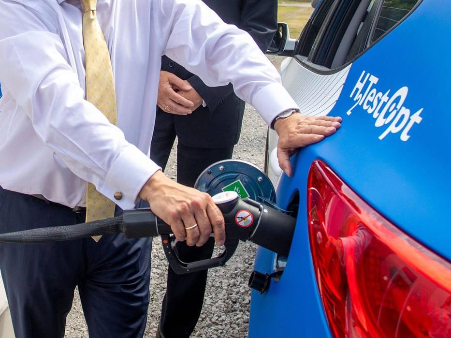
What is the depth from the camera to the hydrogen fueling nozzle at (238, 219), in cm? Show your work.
Opposite edges: (126, 237), (286, 212)
Actual size across the view ≈ 34.2 cm
Size in pixels = √((286 − 126)² + (237 − 212)²) = 162 px
Focal length ≈ 640 px
Depth = focal length × actual size / size in pixels = 640 × 34.2 / 162 = 135.1 cm
